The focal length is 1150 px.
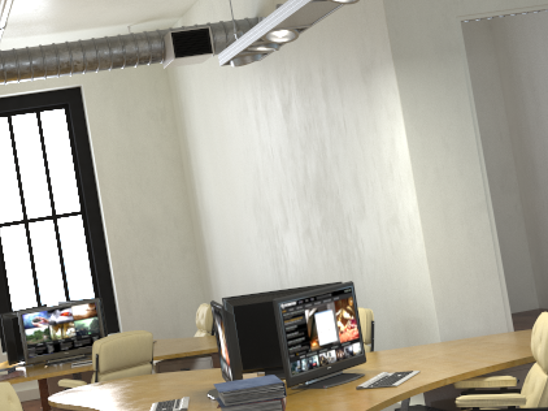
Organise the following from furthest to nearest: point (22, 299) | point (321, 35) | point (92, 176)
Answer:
1. point (22, 299)
2. point (92, 176)
3. point (321, 35)

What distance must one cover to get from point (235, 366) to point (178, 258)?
8.61 m

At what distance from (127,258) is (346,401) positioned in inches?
362

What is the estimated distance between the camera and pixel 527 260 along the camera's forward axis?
16.7 metres

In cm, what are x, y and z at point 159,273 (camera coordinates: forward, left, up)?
(1514, 152, -90)

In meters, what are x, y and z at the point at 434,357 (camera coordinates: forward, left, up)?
(7.39, -0.98, -0.94)

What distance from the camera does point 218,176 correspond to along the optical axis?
13729mm

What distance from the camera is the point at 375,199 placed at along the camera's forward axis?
9.44 meters

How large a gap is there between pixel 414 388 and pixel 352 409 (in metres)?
0.53

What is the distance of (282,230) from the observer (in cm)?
1179

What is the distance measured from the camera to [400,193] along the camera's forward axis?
8.98m

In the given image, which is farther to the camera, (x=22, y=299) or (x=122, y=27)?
(x=22, y=299)

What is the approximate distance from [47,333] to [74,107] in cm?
509

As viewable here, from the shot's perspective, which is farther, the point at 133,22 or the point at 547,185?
the point at 547,185

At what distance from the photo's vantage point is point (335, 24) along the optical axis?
969 cm

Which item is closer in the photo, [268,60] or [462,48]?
[462,48]

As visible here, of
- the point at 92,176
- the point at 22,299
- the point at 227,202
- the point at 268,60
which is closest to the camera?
the point at 268,60

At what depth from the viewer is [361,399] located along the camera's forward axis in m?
6.09

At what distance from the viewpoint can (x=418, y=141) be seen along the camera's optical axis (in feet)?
28.8

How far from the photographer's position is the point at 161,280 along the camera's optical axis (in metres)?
15.1

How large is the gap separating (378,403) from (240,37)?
2867 mm

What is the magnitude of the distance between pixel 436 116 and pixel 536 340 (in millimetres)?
2910

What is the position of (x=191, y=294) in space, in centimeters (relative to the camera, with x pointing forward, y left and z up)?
(1525, 110, -118)
